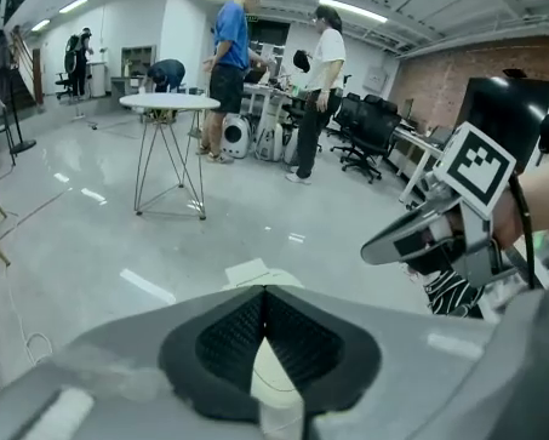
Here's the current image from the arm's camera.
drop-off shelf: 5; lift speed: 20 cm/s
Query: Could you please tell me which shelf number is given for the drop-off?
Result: Shelf 5.
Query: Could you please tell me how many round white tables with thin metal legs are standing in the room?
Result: There is one round white table with thin metal legs.
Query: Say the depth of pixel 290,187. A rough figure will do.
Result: ~1.6 metres
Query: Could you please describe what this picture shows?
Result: A gripper's wide-angle view of a bright office or workshop with a glossy floor, a round white table, office chairs, several people and another gripper-like device on the right.
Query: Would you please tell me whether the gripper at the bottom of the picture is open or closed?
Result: The gripper looks closed, with the tips of its jaws together.
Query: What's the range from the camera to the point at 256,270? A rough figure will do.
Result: ~0.4 metres
